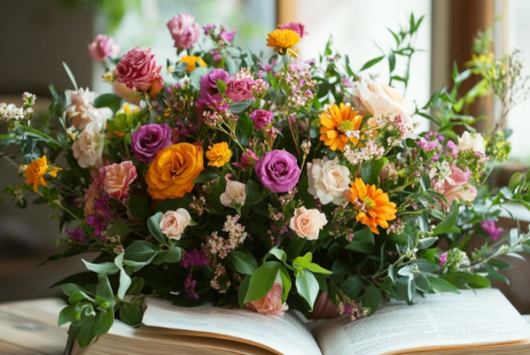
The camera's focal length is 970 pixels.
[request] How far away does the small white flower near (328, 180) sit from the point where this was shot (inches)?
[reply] 37.6
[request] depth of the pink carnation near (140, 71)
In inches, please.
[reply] 39.6
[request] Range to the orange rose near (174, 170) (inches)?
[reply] 38.0
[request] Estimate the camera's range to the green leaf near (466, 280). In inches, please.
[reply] 42.7
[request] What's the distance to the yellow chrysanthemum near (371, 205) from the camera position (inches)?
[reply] 37.1
